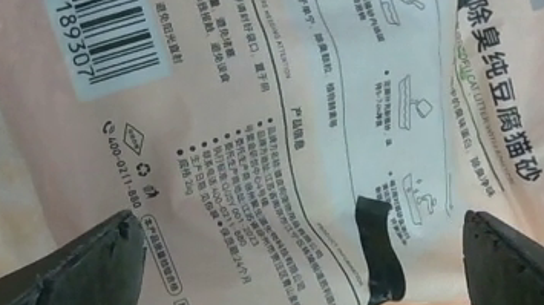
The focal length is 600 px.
I need to know whether the bag at (264, 13) is less than 7 centimetres from the hand's fingertips. Reply YES or NO.
Answer: NO
